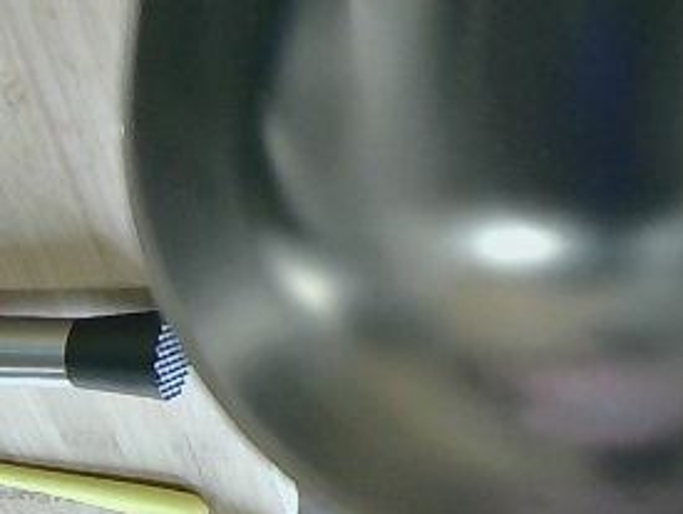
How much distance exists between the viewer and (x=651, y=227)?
98mm

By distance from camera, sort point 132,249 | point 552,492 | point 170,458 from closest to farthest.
point 552,492
point 132,249
point 170,458

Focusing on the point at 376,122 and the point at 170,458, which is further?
the point at 170,458

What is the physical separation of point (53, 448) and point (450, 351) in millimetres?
428

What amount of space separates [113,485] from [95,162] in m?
0.187

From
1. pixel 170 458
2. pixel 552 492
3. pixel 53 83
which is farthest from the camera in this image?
pixel 170 458

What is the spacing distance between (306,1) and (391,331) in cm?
3.2

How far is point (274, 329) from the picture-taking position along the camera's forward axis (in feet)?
0.335

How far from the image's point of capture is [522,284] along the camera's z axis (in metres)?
0.098

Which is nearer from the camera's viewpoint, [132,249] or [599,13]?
[599,13]

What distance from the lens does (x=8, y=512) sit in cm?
54.8

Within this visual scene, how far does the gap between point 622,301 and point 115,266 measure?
0.329 metres

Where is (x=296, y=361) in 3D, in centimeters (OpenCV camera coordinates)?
(-0.4, 0.9, 10.1)

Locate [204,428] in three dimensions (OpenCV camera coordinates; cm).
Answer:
(-5.4, 6.8, 47.8)

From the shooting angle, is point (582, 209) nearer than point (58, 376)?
Yes

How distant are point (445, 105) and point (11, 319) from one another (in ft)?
1.135

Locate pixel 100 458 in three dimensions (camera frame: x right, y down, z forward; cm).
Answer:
(-9.9, 8.3, 50.3)

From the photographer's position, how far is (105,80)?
346 mm

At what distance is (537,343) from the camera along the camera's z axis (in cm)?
9.6

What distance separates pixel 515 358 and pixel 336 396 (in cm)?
1.6

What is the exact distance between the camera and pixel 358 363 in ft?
0.326

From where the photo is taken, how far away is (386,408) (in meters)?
0.098

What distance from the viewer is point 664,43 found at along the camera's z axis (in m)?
0.104
